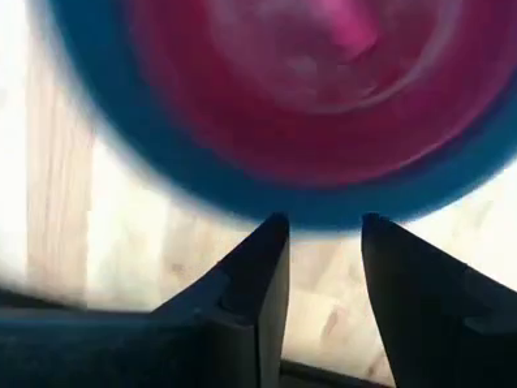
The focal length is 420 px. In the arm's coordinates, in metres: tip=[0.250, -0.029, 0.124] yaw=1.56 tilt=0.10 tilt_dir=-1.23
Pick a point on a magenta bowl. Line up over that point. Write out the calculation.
Magenta bowl: pixel (340, 63)
Spot straight below the gripper: (321, 101)
Offset right in the picture ≈ 0.009 m
Offset up in the picture ≈ 0.021 m
Picture right, in the arm's axes = (cos(yaw), sin(yaw)) = (cos(1.56), sin(1.56)) = (0.011, 1.000)
Picture up, in the arm's axes = (-sin(yaw), cos(yaw)) = (-1.000, 0.011)
Move = offset right * picture right + offset up * picture up = 0.009 * (0.011, 1.000) + 0.021 * (-1.000, 0.011) = (-0.021, 0.009) m
New position = tip + move = (0.250, -0.029) + (-0.021, 0.009) = (0.229, -0.020) m
Length of the move = sqrt((-0.021)^2 + 0.009^2) = 0.023 m
Lined up to begin with (within 0.02 m)? 0.023 >= 0.02, so no
